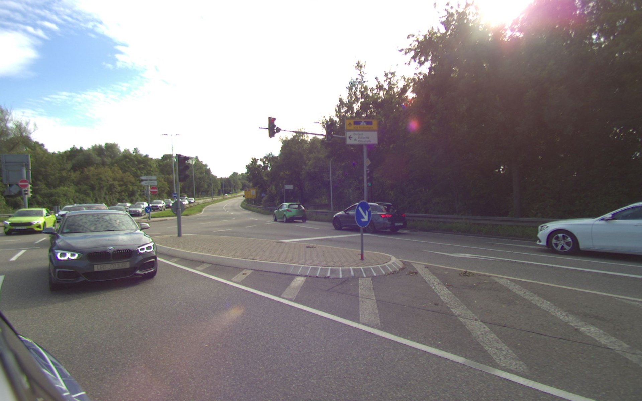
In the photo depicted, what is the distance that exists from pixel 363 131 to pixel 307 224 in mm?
7468

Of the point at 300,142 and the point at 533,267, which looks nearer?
the point at 533,267

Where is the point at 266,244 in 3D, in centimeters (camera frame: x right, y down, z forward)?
(-166, 146, 1120)

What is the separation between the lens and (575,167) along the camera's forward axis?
14.7m

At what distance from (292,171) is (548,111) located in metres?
31.1

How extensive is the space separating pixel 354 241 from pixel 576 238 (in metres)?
6.67

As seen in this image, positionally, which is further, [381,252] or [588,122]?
[588,122]

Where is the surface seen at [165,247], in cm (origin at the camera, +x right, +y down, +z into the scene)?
(-491, 151, 1087)

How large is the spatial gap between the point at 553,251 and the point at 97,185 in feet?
235

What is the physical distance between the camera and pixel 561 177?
15.2 meters

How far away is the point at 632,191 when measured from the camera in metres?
13.5

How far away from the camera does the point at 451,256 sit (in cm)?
866

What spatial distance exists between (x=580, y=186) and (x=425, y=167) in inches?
439

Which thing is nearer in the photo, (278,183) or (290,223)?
(290,223)

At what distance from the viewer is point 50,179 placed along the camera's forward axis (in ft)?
178

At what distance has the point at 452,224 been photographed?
15628mm

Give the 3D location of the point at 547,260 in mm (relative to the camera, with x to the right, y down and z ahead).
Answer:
(5566, 1436, 8019)

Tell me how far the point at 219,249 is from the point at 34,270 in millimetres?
4303

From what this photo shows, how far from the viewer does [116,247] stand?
681cm

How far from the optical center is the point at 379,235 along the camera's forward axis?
14.8 m

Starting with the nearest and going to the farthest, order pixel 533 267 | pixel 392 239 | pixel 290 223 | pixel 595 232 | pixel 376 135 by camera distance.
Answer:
1. pixel 533 267
2. pixel 595 232
3. pixel 392 239
4. pixel 376 135
5. pixel 290 223

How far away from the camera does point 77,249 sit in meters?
6.32

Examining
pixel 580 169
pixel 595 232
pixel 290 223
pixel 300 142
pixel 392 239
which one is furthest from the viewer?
pixel 300 142
